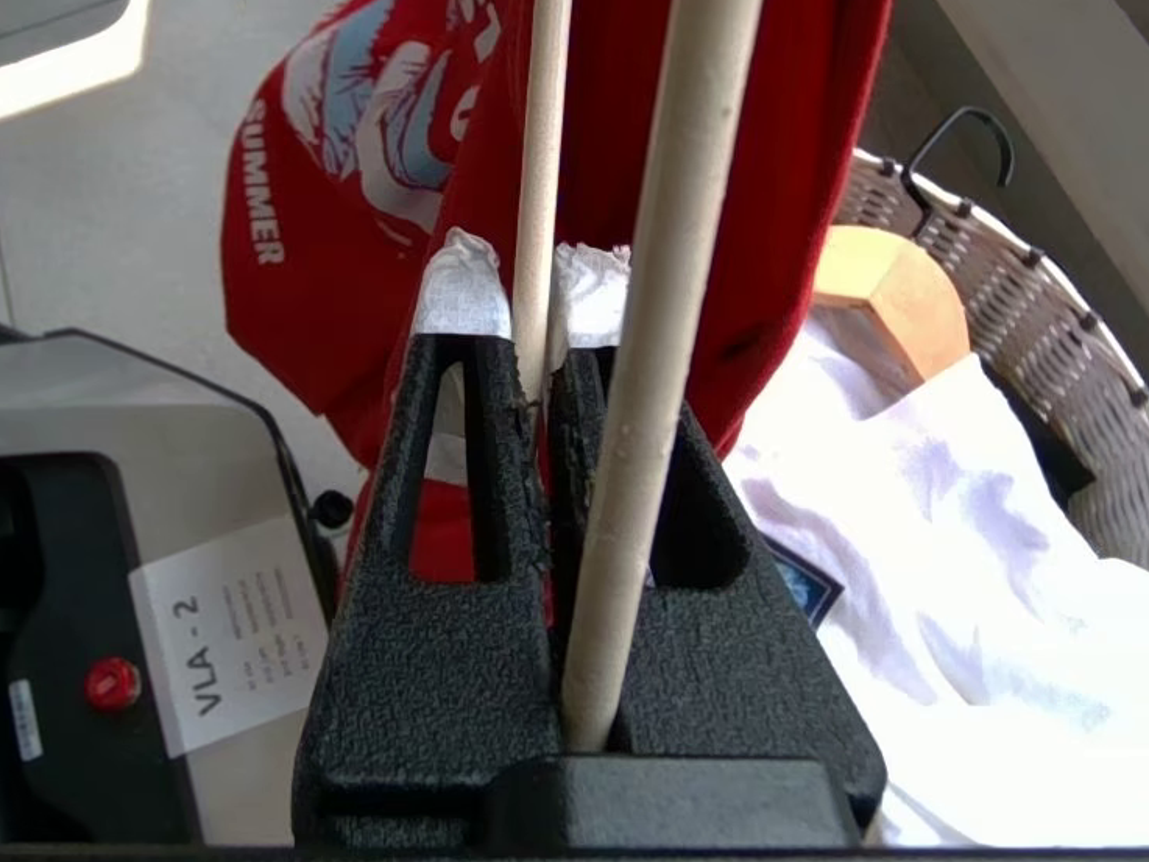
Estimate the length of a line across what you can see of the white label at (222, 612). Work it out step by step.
True size ≈ 10.1 cm
Opposite edges: (202, 544), (257, 725)
Size in the image = √((257 − 202)² + (725 − 544)²) = 189 px
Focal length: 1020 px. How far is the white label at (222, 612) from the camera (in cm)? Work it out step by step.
Distance from the camera = focal length × true size ÷ size in the image = 1020 × 10.1 ÷ 189 = 54.5 cm
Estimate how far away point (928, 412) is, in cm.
46.3
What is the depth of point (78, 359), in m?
0.63
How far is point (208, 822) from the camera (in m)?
0.52
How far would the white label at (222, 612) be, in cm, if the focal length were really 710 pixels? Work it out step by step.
Distance from the camera = focal length × true size ÷ size in the image = 710 × 10.1 ÷ 189 = 37.9 cm
